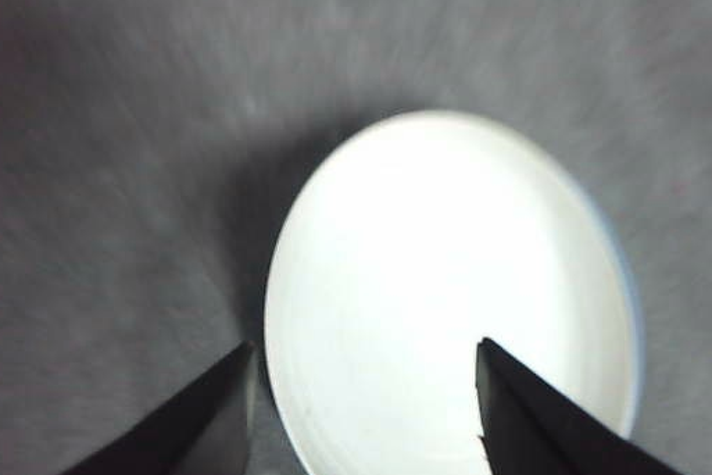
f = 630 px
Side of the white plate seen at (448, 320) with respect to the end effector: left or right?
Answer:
With the gripper as reference, the white plate sits to the right.
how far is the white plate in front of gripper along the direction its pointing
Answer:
Projected onto the approach axis, the distance from the fingertips to the white plate comes to 17.1 cm.
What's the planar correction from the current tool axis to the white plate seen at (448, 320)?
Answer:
Aligning the claw with the white plate seen at (448, 320) in the end effector's frame takes 3.9 cm right and 9.2 cm down.
